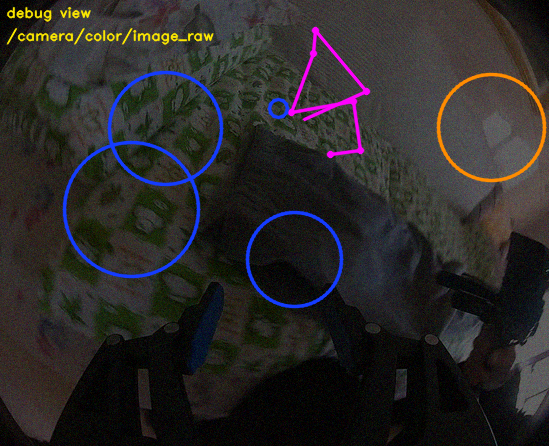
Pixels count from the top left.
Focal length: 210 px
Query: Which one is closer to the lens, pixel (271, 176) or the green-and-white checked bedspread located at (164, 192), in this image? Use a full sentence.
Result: Checking pixel (271, 176) against the green-and-white checked bedspread located at (164, 192), the one with less depth is the green-and-white checked bedspread located at (164, 192).
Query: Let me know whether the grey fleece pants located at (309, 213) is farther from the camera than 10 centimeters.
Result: Yes.
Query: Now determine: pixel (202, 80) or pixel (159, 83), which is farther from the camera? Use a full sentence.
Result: Measured from the camera, the farther of pixel (202, 80) and pixel (159, 83) is pixel (202, 80).
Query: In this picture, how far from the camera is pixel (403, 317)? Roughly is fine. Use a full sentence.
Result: The distance between the lens and pixel (403, 317) is 22 centimeters.
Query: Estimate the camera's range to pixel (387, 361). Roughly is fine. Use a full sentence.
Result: The range from the camera to pixel (387, 361) is 5 centimeters.
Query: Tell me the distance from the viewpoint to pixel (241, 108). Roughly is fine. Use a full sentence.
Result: As far as I can tell, pixel (241, 108) is 23 centimeters from the camera.
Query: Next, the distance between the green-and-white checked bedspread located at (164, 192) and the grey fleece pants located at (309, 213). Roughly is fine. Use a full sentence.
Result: The estimated distance from the grey fleece pants located at (309, 213) to the green-and-white checked bedspread located at (164, 192) is 12 centimeters.
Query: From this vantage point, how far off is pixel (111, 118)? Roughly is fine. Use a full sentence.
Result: The distance between the lens and pixel (111, 118) is 9 centimeters.
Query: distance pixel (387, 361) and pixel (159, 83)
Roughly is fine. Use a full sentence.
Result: Pixel (387, 361) and pixel (159, 83) are 21 centimeters apart.
